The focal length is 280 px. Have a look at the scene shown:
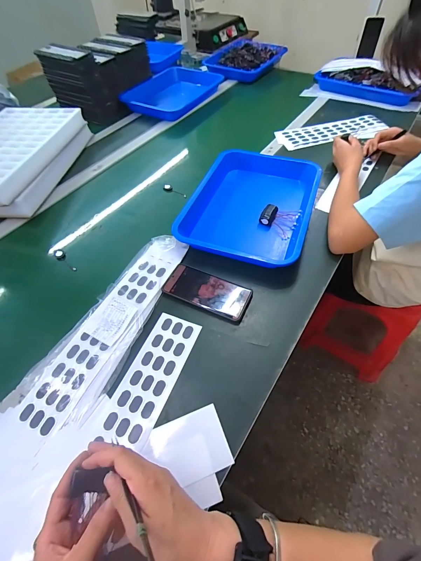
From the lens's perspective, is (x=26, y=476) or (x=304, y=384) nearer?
(x=26, y=476)

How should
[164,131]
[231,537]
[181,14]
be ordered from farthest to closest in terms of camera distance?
[181,14]
[164,131]
[231,537]

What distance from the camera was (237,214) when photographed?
0.647 m

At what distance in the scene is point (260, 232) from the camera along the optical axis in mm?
621

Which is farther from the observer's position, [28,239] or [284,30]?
[284,30]

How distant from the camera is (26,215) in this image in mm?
654

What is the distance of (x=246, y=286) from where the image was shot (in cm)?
52.5

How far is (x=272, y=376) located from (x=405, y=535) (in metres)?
0.867

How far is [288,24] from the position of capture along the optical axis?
6.725 ft

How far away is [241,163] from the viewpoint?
0.730m

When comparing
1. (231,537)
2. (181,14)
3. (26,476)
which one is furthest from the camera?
(181,14)

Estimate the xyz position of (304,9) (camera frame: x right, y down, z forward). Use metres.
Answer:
(0.667, -1.913, 1.955)

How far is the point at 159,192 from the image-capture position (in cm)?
72.8

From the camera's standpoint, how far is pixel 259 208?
0.667 meters

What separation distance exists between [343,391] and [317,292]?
749 millimetres

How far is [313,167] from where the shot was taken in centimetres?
67.8

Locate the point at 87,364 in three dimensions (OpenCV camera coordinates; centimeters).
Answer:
(-19.5, 13.4, 43.9)

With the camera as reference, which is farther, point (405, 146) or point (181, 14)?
point (181, 14)

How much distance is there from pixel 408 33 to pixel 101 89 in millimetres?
858

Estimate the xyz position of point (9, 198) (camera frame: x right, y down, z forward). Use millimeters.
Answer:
(-447, -182, 615)

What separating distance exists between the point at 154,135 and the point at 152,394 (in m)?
0.806

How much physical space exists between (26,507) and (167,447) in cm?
18.4

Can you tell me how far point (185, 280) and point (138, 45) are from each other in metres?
0.951
